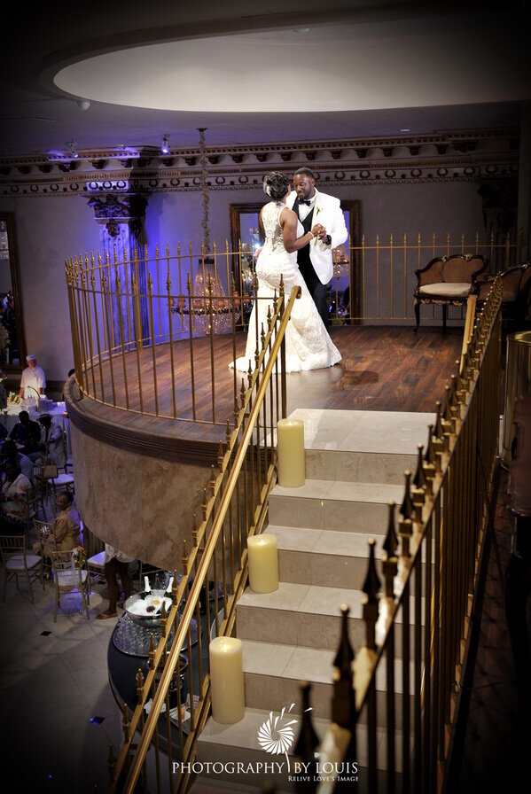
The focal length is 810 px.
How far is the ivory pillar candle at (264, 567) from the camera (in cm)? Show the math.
Edge pixels: (262, 533), (264, 594)
Real size ≈ 29.6 cm
Size in the image = √((264 - 262)² + (594 - 533)²) = 61 px
Distance = focal length × real size / size in the image = 810 × 29.6 / 61 = 393.0 cm
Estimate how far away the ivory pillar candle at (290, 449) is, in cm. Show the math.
Edge pixels: (289, 417), (291, 488)
Real size ≈ 38.4 cm
Size in the image = √((291 - 289)² + (488 - 417)²) = 71 px
Distance = focal length × real size / size in the image = 810 × 38.4 / 71 = 438.1 cm
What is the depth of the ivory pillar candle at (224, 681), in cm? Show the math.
Edge pixels: (225, 636), (228, 725)
Real size ≈ 38.6 cm
Size in the image = √((228 - 225)² + (725 - 636)²) = 89 px
Distance = focal length × real size / size in the image = 810 × 38.6 / 89 = 351.3 cm
